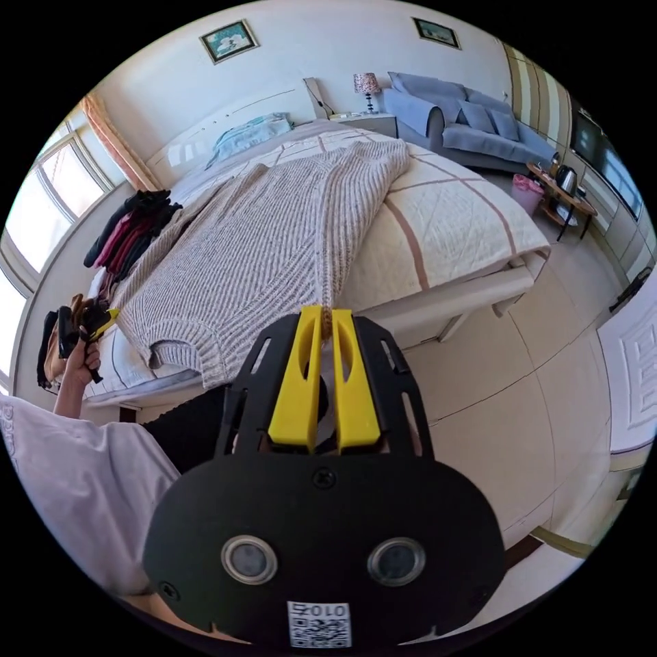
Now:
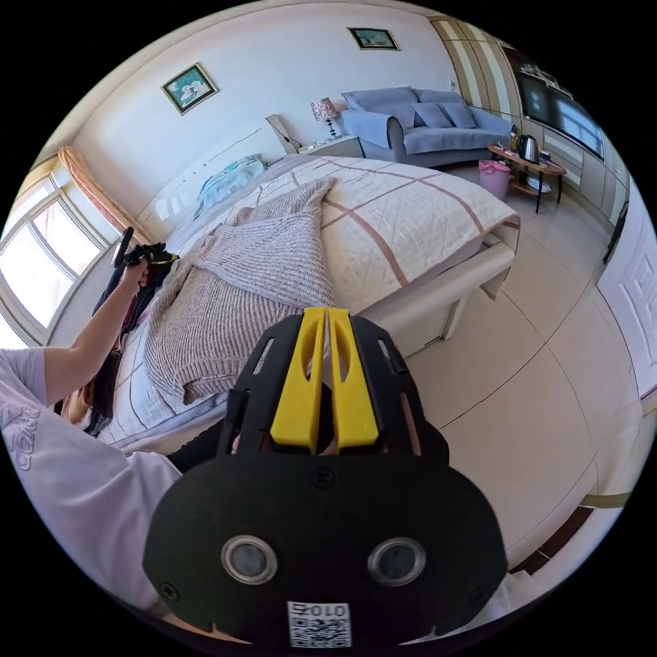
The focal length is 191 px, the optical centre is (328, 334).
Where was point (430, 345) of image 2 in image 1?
[424, 344]
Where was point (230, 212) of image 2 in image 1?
[244, 167]
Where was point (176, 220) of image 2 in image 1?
[186, 167]
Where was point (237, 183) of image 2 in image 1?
[258, 137]
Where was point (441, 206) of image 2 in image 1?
[480, 215]
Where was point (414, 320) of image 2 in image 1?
[421, 326]
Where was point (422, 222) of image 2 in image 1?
[458, 226]
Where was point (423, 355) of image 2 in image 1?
[417, 351]
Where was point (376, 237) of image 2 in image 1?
[406, 229]
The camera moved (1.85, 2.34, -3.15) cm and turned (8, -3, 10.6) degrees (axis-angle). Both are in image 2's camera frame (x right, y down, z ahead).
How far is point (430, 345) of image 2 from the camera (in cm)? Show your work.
In image 1: (424, 344)
Lens distortion: too large to triangulate
Depth by eye: about 75.0 cm
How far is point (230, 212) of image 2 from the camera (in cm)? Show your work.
In image 1: (244, 167)
Lens distortion: too large to triangulate
Depth by eye: about 79.1 cm
